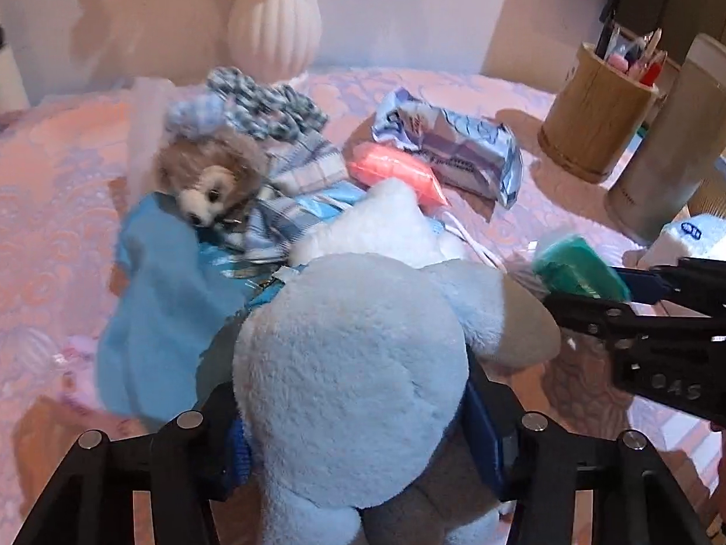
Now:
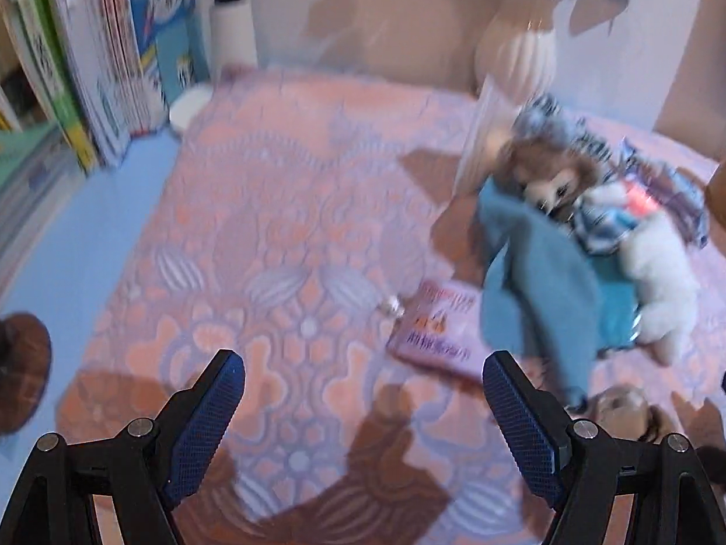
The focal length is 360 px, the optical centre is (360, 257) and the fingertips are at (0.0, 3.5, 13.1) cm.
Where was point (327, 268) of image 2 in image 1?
[18, 330]
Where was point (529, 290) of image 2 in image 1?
[125, 339]
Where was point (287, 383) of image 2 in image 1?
out of view
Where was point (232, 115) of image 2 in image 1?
out of view
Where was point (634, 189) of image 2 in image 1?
[374, 155]
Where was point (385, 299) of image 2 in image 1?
[56, 356]
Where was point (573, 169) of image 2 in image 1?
[219, 163]
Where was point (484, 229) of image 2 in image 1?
[123, 264]
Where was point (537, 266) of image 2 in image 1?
[139, 307]
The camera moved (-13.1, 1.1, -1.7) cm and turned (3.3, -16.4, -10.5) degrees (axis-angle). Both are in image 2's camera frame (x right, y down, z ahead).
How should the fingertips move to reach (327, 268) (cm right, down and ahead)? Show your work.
In image 1: (18, 330)
Lens distortion: too large to triangulate
Depth by eye: about 19.3 cm
Right of the camera = (x - centre x) * depth / focal length = (327 - 360) * 19.3 / 360 = -1.8 cm
Down from the camera = (y - centre y) * depth / focal length = (268 - 257) * 19.3 / 360 = 0.6 cm
Offset = (right, down, depth) - fingertips = (-1.8, 0.6, 19.3) - (0.0, 3.5, 13.1) = (-1.8, -2.9, 6.2) cm
Between the fingers? no
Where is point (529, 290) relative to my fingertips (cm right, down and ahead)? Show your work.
In image 1: (125, 339)
Lens distortion: too large to triangulate
Depth by eye: about 14.6 cm
Right of the camera: about 7.5 cm
Down from the camera: about 1.4 cm
Offset = (right, down, depth) - fingertips = (7.5, 1.4, 14.6) - (0.0, 3.5, 13.1) = (7.5, -2.1, 1.5) cm
Between the fingers? no
